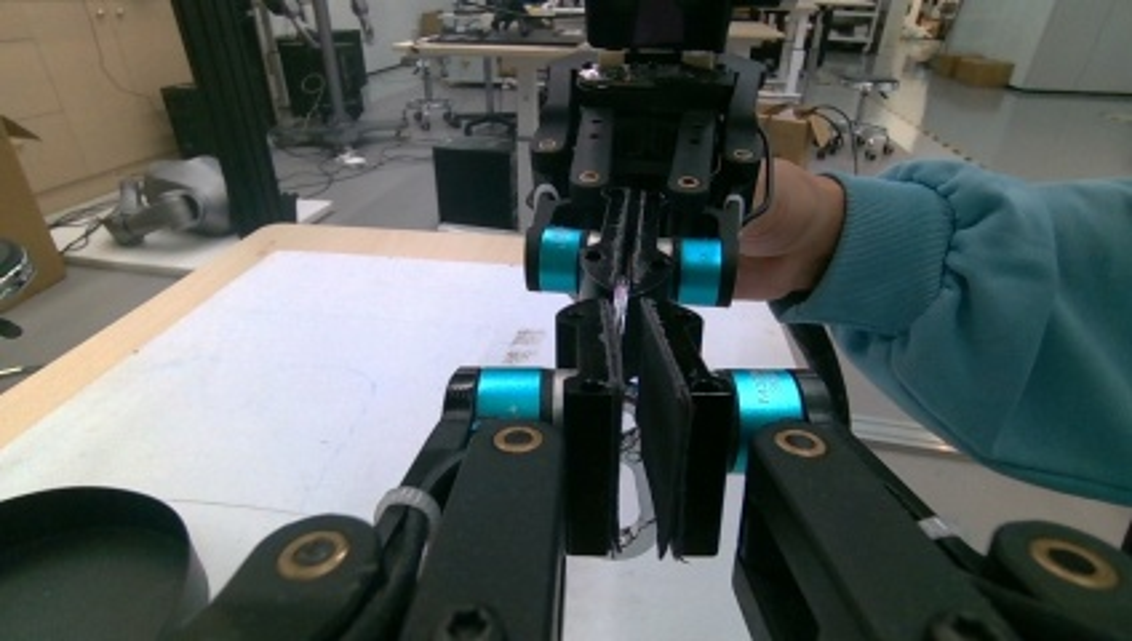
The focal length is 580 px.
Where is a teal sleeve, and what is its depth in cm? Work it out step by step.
Pixel: (967, 300)
Endpoints: (949, 440), (976, 169)
Apparent size = √((976 − 949)² + (440 − 169)²) = 272 px
Real size ≈ 12.7 cm
Distance = focal length × real size / apparent size = 580 × 12.7 / 272 = 27.1 cm
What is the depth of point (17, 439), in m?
0.358
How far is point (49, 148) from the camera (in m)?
2.337
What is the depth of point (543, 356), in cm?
44.6
